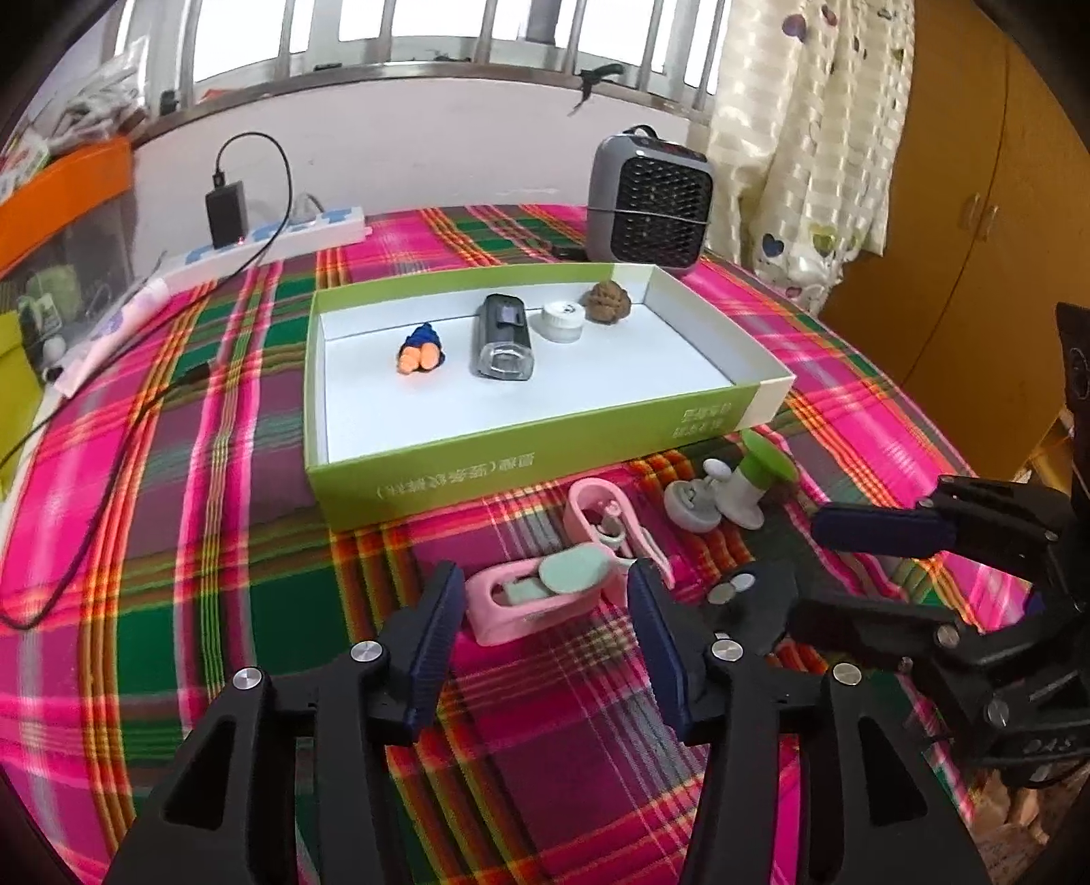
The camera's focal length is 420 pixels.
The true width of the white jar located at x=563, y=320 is 0.027 m.
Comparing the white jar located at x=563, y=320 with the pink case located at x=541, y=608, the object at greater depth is the white jar.
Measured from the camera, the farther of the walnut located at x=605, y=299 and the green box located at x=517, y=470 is the walnut.
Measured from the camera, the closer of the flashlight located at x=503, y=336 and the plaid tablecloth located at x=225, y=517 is the plaid tablecloth.
